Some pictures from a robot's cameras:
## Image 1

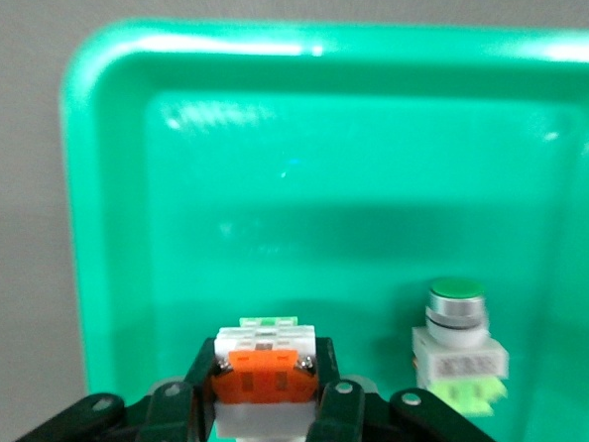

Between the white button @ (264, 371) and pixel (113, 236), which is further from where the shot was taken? Pixel (113, 236).
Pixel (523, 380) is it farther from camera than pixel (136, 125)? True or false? True.
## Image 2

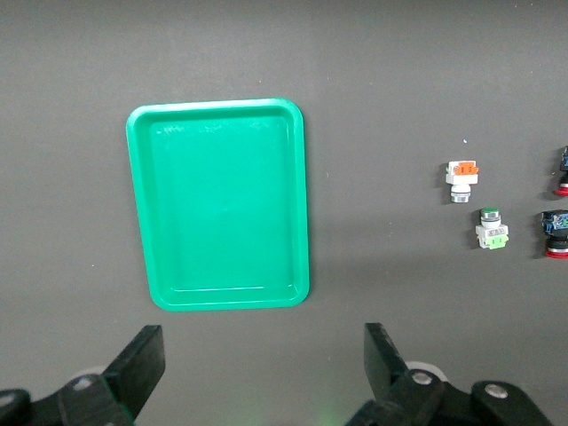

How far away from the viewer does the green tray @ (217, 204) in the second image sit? 56.1 cm.
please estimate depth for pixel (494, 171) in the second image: 55.0 cm.
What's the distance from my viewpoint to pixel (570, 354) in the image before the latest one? 19.4 cm.
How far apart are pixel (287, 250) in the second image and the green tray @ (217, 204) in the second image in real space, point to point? 13.7 cm.
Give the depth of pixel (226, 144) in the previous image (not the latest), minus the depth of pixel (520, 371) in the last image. -43.9 cm.
